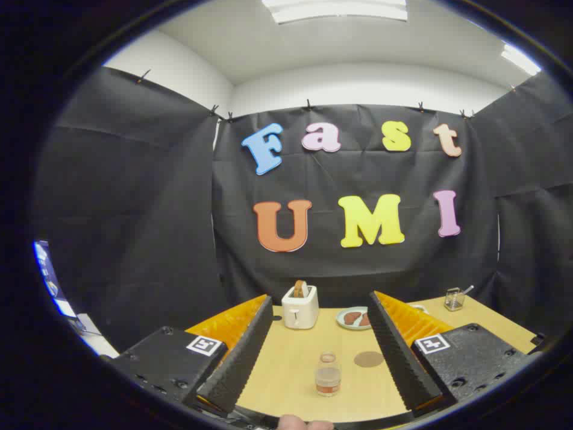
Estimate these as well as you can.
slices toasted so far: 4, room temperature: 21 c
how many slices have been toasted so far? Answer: 4 slices
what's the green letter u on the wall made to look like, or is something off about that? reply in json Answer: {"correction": "the letter u is orange-brown, not green"}
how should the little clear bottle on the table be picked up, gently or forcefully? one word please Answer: gently
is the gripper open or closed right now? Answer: it's open
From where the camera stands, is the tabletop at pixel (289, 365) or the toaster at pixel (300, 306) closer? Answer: the tabletop
